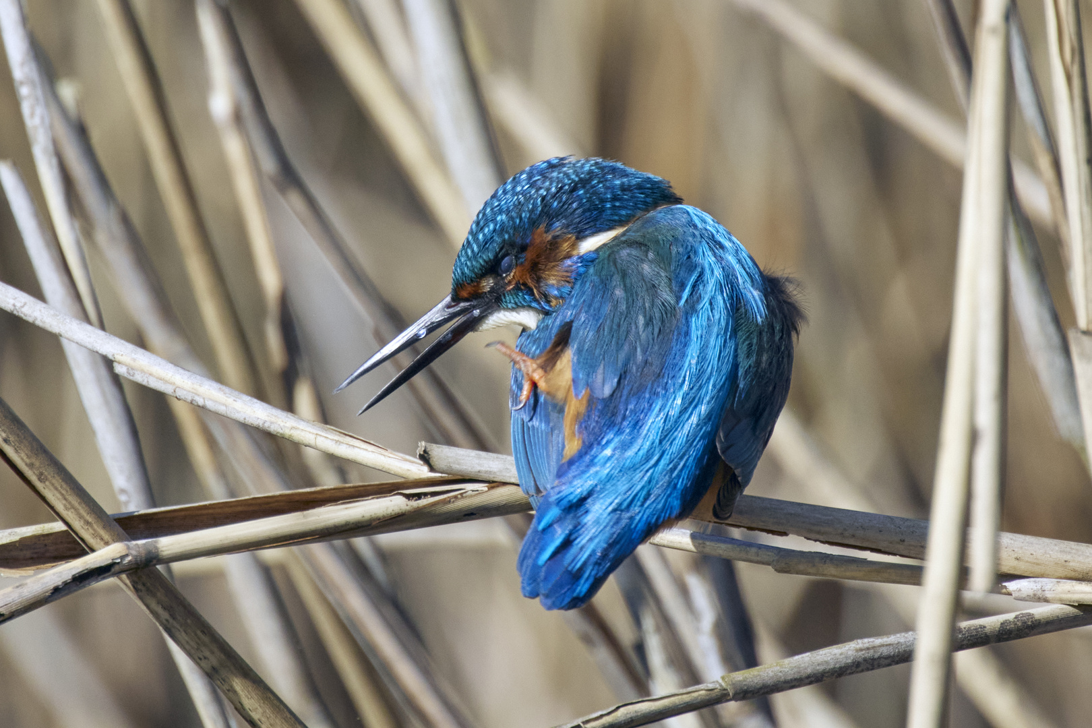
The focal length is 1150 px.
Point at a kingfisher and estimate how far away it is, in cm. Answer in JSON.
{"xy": [615, 360], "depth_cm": 25.7}
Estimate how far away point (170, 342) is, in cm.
29.9
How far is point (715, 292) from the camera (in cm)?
26.5
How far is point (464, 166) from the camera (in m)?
0.311
